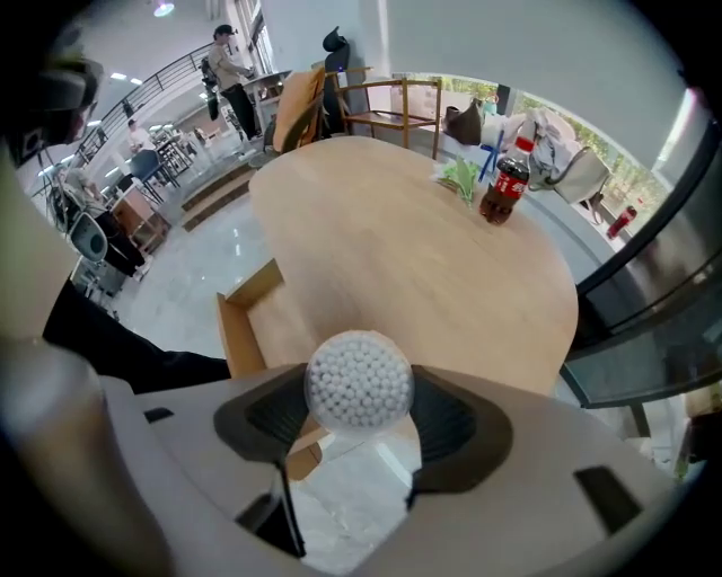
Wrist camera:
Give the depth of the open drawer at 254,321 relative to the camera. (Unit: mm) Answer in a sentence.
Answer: The open drawer at 254,321 has a depth from the camera of 364 mm.
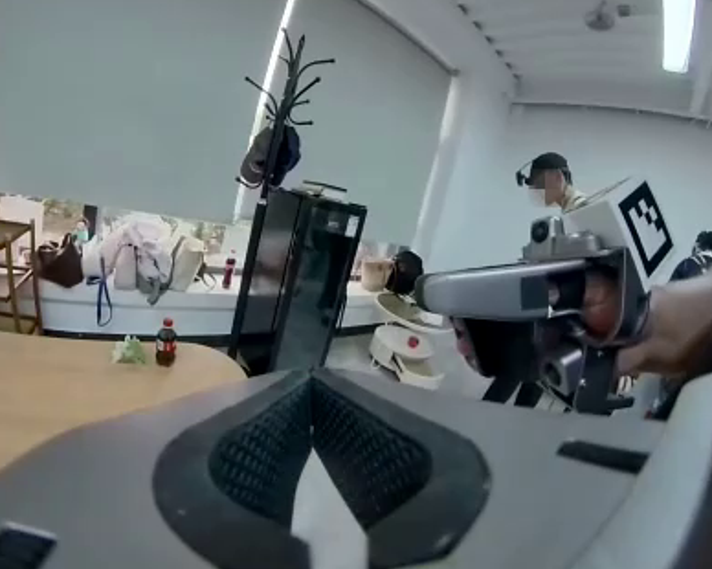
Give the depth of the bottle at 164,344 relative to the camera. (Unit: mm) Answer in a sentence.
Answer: The bottle at 164,344 has a depth from the camera of 725 mm.
